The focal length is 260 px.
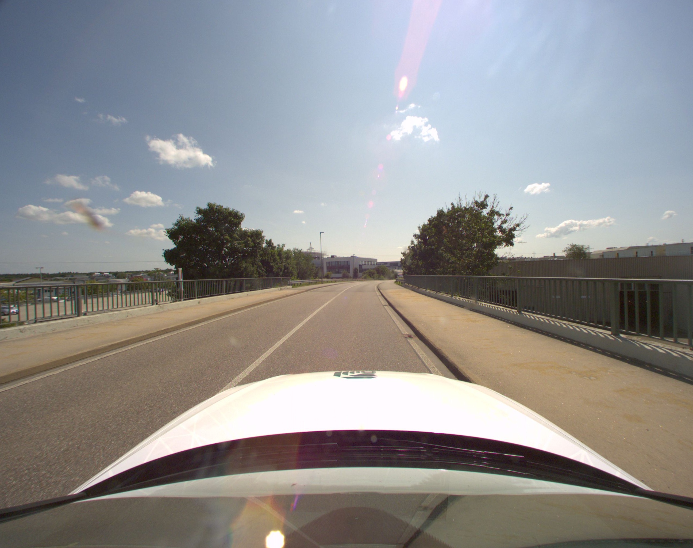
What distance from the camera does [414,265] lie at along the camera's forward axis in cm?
4673

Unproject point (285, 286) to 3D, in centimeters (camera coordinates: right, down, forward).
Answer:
(-705, 145, 2786)

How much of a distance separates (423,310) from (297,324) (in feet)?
14.8

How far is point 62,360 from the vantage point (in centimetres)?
443

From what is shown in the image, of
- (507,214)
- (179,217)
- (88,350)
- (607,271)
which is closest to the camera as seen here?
(88,350)

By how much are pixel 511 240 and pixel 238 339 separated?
1905 centimetres

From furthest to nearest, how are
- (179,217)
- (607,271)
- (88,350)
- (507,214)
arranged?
1. (607,271)
2. (179,217)
3. (507,214)
4. (88,350)

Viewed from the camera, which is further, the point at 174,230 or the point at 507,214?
the point at 174,230

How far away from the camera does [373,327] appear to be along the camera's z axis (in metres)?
7.26

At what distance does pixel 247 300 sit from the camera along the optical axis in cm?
1417

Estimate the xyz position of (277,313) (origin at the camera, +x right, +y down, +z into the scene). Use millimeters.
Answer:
(-2859, 1563, 10091)

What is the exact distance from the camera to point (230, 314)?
9.99 metres

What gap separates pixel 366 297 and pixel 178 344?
1190 centimetres

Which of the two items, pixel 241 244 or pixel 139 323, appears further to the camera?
pixel 241 244

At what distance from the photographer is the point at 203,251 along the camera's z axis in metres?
22.7

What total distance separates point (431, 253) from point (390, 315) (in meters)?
18.8

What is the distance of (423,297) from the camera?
46.5 ft

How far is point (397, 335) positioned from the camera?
21.3 ft

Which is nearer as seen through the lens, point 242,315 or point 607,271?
point 242,315

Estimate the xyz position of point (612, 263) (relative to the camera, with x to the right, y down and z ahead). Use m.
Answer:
(36.02, -1.17, 35.71)

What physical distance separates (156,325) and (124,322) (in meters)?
1.44

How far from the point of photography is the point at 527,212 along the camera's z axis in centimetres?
1769

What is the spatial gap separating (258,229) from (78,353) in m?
21.8
